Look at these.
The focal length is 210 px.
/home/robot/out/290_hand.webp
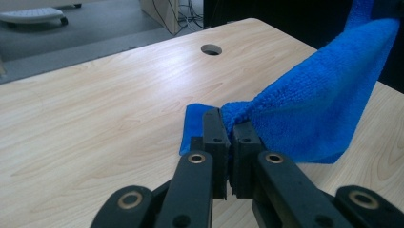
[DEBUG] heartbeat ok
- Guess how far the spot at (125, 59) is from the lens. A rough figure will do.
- 41 centimetres
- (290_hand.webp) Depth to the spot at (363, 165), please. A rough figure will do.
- 30 centimetres
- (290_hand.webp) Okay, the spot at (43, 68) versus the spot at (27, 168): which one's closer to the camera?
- the spot at (27, 168)
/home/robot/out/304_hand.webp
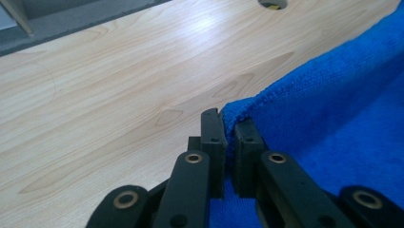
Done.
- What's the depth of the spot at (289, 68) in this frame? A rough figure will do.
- 26 centimetres
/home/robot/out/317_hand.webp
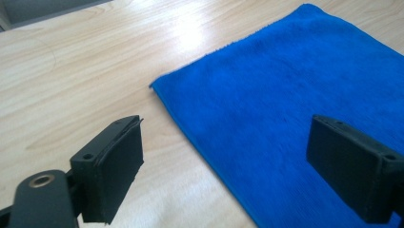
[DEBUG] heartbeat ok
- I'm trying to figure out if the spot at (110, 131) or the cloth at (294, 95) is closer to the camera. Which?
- the spot at (110, 131)
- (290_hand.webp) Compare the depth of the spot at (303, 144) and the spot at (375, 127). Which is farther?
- the spot at (375, 127)
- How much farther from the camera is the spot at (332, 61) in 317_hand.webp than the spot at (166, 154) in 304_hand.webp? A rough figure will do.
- 6 centimetres
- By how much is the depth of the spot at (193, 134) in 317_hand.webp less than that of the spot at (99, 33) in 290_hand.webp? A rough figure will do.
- 136 centimetres
